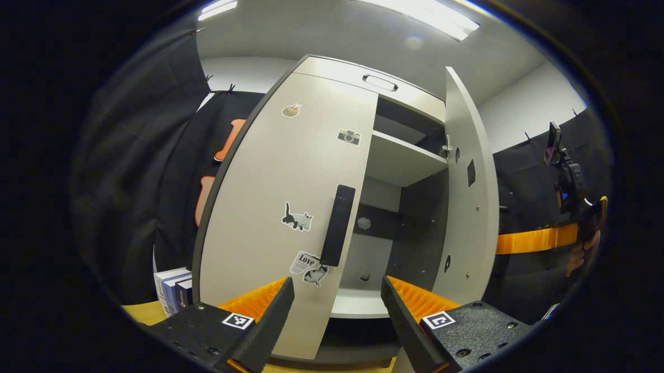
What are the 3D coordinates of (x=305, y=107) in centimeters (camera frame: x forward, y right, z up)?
(36.9, -6.1, 20.4)

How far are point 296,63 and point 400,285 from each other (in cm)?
64.3

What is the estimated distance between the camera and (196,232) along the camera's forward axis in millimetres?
638

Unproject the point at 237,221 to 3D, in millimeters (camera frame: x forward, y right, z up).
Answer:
(274, -164, -68)

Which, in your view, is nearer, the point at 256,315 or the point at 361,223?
the point at 256,315

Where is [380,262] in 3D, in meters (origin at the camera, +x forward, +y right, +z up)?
(0.611, 0.186, -0.331)

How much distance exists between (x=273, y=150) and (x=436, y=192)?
0.44m

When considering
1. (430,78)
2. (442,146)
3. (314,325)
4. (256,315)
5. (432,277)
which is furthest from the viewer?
(430,78)

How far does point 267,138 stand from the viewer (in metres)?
0.33

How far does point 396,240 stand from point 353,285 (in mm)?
257

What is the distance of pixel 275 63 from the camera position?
4.490ft

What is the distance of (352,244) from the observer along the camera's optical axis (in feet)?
2.02

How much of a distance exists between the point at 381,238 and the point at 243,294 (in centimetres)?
52.8

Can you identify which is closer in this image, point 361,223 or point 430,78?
point 361,223

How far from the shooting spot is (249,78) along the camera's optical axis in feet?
3.74

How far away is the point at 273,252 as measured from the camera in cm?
27.1

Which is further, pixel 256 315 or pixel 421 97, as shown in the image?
pixel 421 97

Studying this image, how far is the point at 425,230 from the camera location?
17.64 inches

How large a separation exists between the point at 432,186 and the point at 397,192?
0.21 m

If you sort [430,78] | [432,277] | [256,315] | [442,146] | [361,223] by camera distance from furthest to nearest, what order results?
[430,78] → [361,223] → [442,146] → [432,277] → [256,315]

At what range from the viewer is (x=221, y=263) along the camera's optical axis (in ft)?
0.80

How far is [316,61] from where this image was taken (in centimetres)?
45.2

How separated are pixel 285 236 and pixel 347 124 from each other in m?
0.29
